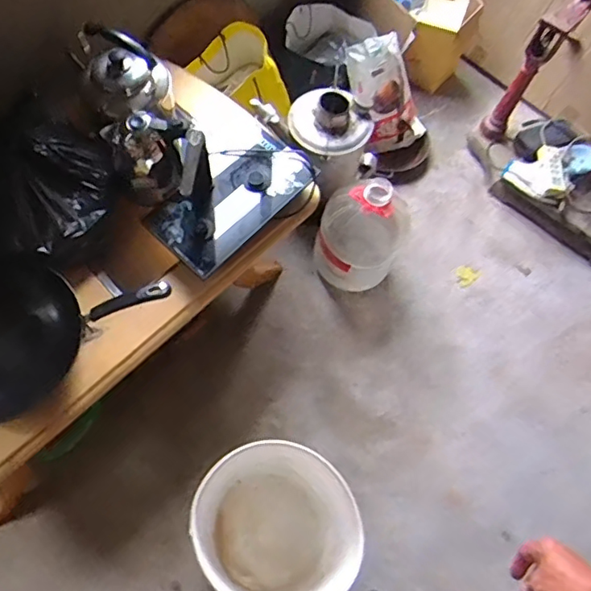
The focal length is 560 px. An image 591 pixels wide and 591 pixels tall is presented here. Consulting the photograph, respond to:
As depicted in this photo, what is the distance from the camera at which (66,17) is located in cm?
131.4

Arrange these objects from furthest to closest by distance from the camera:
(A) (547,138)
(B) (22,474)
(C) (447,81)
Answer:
(C) (447,81) > (A) (547,138) > (B) (22,474)

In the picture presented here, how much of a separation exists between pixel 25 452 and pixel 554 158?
1.574 metres

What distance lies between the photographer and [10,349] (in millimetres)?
1040

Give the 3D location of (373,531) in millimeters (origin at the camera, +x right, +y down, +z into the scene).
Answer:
(173, 540, 1404)

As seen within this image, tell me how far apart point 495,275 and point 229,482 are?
947 millimetres

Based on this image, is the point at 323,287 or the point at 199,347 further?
the point at 323,287

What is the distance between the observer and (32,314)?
1066 millimetres

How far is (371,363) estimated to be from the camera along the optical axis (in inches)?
62.65

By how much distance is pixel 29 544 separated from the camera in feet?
4.288

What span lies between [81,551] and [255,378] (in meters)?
0.564

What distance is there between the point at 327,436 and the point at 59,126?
96.6 centimetres

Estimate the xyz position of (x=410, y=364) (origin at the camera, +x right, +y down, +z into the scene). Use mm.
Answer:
(308, 181, 1609)

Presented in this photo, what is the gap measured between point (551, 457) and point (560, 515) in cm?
13.1

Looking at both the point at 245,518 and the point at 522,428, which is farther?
the point at 522,428

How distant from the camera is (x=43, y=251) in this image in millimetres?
1052

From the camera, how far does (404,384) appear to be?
1581 mm

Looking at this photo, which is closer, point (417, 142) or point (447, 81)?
point (417, 142)

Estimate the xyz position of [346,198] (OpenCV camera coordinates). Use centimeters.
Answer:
(12.2, -23.9, 136.6)

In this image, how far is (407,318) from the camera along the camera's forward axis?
164.5cm

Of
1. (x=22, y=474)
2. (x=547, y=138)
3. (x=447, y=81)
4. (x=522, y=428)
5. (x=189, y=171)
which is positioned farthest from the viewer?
(x=447, y=81)

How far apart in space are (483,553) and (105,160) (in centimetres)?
124.6

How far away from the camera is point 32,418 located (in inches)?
40.69
